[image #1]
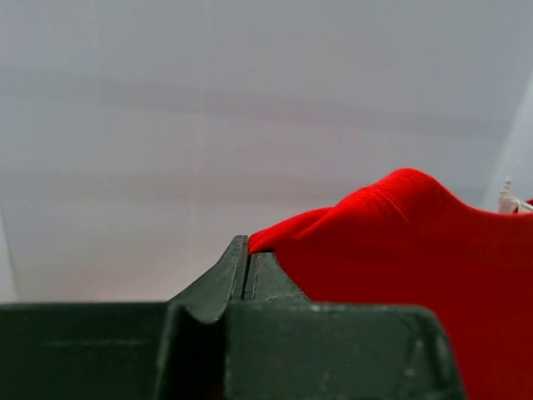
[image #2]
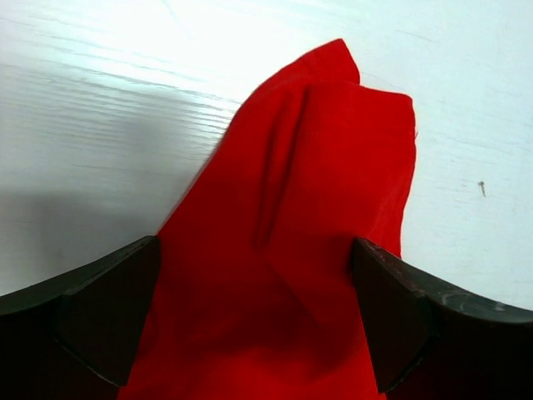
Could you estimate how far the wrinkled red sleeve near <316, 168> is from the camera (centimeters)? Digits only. 15.0
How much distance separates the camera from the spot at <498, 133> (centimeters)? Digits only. 18.8
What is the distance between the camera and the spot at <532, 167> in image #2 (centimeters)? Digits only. 20.1
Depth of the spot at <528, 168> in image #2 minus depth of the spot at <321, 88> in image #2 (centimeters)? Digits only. 5.2
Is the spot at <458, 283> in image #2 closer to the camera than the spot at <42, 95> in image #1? Yes
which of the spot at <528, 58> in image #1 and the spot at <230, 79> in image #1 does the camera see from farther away spot at <528, 58> in image #1
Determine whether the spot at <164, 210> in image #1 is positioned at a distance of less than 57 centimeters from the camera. No
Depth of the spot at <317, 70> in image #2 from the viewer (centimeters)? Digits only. 15.0
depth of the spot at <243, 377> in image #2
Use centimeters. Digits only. 16.2
